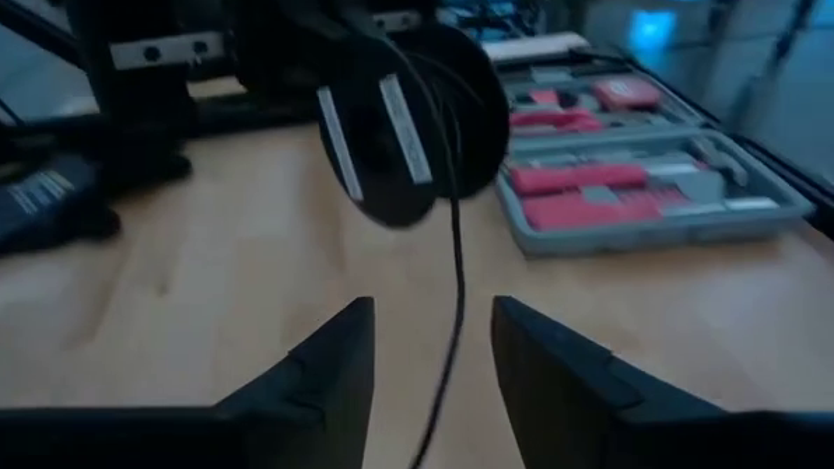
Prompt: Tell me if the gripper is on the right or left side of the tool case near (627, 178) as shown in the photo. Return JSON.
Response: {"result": "left"}

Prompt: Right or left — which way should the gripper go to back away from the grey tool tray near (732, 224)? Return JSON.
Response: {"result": "left"}

